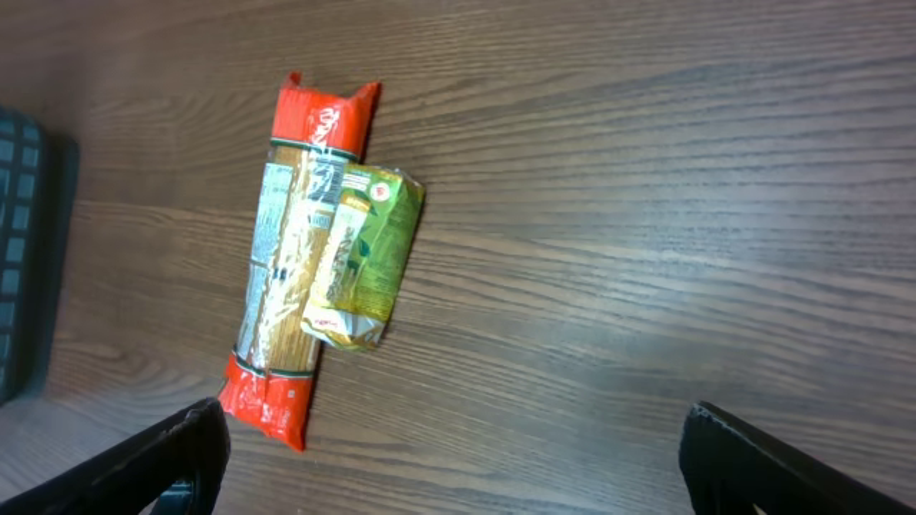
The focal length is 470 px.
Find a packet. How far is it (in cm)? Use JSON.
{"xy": [364, 258], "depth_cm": 33.6}
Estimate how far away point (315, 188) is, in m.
0.368
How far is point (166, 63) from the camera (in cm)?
52.3
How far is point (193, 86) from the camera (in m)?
0.498
